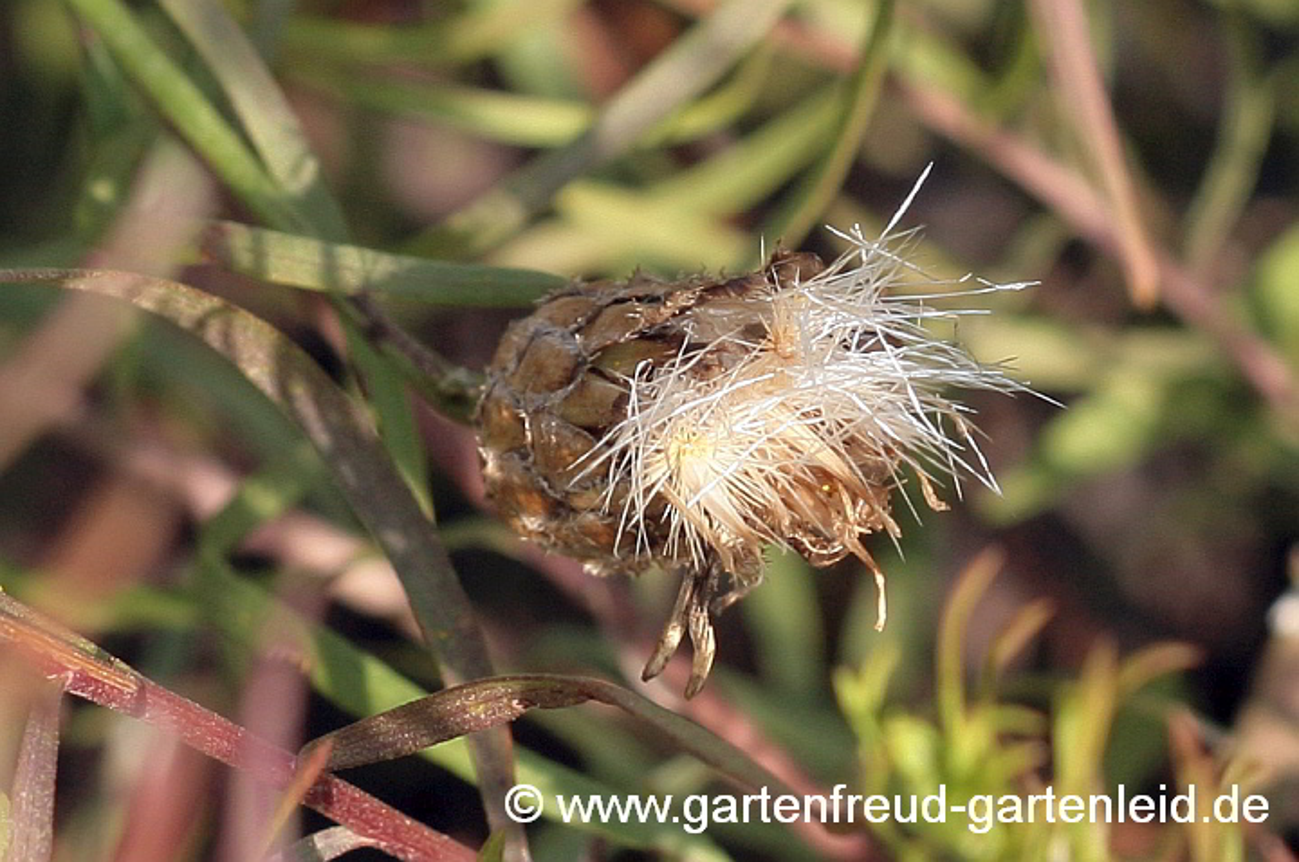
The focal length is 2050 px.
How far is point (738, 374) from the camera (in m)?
0.093
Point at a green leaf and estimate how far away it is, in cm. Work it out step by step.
Location: (509, 707)
Opposite edges: (314, 740), (787, 790)
Size in the image = sqrt((787 - 314)^2 + (790 - 740)^2) = 476 px
Real size ≈ 2.1 cm
Depth = focal length * real size / size in the image = 2050 * 2.1 / 476 = 9.0 cm
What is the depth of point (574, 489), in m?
0.097
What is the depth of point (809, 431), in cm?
9.4
